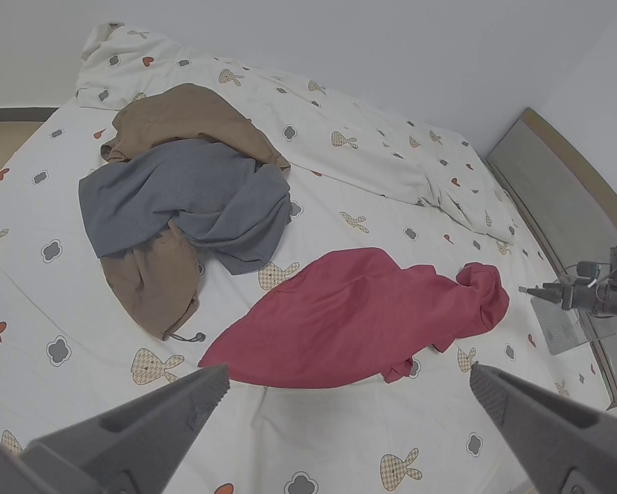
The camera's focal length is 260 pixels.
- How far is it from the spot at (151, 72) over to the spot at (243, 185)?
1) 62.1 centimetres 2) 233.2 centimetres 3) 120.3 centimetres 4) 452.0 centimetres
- 1
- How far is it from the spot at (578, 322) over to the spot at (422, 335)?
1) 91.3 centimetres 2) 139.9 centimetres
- 1
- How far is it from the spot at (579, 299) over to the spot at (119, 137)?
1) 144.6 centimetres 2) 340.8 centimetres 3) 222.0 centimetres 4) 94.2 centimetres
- 4
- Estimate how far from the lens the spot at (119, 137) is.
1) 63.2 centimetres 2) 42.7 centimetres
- 2
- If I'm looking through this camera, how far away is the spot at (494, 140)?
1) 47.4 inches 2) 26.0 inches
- 1
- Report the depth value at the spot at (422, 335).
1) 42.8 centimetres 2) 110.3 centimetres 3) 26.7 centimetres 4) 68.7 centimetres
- 1
